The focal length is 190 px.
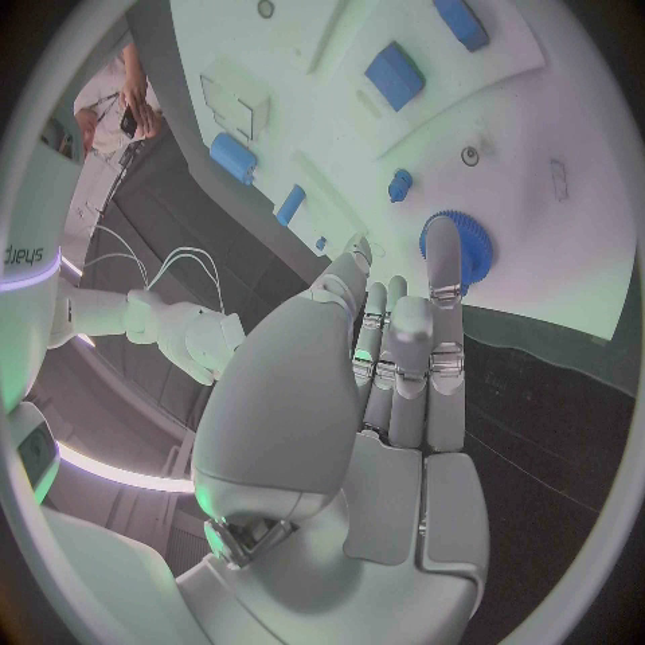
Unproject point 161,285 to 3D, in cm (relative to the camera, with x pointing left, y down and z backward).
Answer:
(119.7, -22.8, -100.6)

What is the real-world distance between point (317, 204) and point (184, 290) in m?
1.369

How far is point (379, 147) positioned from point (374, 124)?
1.5 centimetres

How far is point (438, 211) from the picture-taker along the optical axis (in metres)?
0.111

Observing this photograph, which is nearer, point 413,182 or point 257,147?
point 413,182

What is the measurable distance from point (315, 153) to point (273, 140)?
0.199 feet

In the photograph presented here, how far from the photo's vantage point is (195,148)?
11.06 inches

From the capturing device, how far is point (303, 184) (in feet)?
0.629

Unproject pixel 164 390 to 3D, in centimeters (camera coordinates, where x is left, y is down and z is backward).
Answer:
(119.4, 39.3, -100.8)

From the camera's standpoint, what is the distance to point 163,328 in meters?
0.302

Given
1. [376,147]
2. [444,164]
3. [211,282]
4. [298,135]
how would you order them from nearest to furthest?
[444,164] < [376,147] < [298,135] < [211,282]

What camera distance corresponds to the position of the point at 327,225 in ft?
0.757

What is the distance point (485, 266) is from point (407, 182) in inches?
2.97

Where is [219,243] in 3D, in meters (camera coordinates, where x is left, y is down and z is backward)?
(0.840, -0.514, -1.255)

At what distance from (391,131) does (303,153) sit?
10.1cm

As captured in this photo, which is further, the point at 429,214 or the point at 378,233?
the point at 378,233

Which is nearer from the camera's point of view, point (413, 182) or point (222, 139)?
point (413, 182)

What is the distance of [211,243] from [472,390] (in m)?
1.740

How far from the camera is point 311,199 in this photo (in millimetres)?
207

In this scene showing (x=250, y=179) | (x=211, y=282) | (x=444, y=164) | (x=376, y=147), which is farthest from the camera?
(x=211, y=282)

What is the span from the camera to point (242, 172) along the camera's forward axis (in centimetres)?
20.1

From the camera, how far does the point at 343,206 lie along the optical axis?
0.180 meters

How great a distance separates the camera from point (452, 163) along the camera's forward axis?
0.251ft
